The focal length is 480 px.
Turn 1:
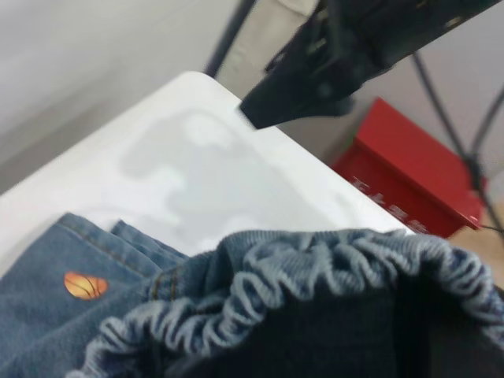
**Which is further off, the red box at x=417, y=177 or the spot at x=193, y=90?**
The red box at x=417, y=177 is further away.

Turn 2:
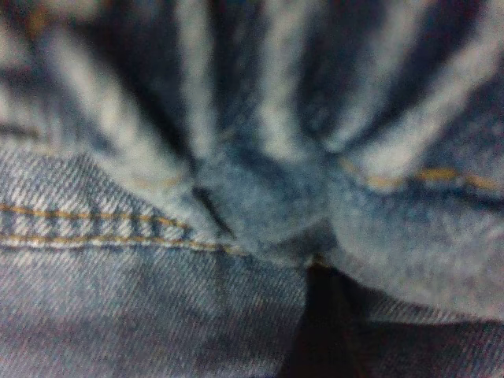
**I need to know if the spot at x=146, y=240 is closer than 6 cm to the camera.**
No.

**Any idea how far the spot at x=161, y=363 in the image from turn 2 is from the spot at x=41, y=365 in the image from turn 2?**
2.8 cm

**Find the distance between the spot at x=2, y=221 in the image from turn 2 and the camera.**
Estimated at 10.2 cm.

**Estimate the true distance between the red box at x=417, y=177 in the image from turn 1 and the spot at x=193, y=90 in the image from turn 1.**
Estimated: 75.2 cm.

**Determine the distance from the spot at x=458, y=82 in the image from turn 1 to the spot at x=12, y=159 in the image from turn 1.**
103.7 cm or so.

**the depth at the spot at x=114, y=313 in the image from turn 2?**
Depth: 11.0 cm.

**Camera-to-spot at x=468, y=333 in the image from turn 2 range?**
Around 10.3 cm.

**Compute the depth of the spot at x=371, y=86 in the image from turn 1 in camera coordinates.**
Looks like 126.9 cm.

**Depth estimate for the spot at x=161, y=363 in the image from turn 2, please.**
Depth: 11.3 cm.

